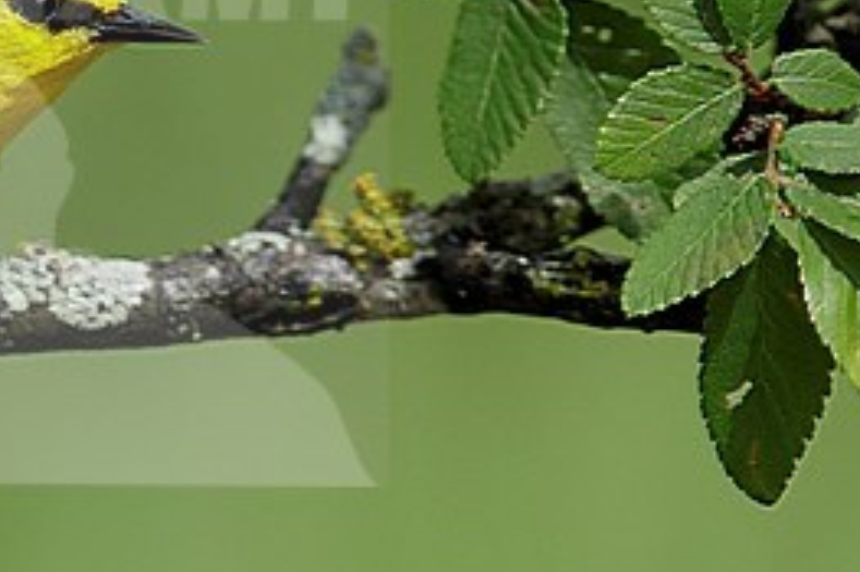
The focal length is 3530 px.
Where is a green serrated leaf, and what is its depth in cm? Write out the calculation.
Pixel: (763, 374)
Edges: (760, 501), (766, 246)
Size in the image = sqrt((766 - 760)^2 + (501 - 246)^2) = 255 px
Physical size: about 2.8 cm
Distance = focal length * physical size / size in the image = 3530 * 2.8 / 255 = 38.8 cm
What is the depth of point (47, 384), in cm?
50.1
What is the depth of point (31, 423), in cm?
50.5
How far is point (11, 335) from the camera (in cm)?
44.2
